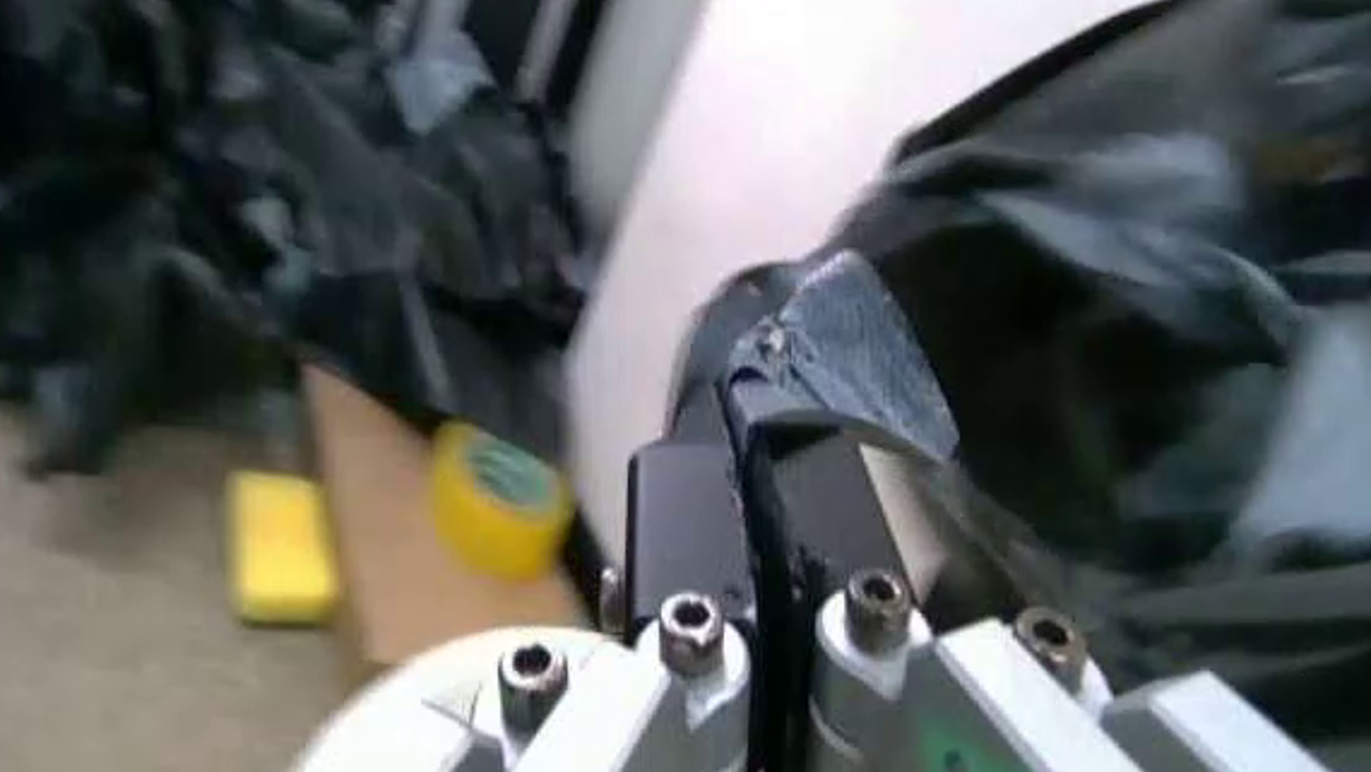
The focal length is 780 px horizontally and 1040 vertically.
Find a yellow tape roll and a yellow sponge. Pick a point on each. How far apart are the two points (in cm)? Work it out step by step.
Yellow tape roll: at (499, 503), depth ≈ 69.2 cm
Yellow sponge: at (285, 568), depth ≈ 61.9 cm
Difference across the image ≈ 16.1 cm
Depth difference = 69.2 - 61.9 = 7.3 cm
Distance = sqrt(difference across the image^2 + depth difference^2) = sqrt(16.1^2 + 7.3^2) = 17.7 cm
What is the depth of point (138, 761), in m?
0.472
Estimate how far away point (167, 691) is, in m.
0.513
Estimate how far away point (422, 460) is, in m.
0.757
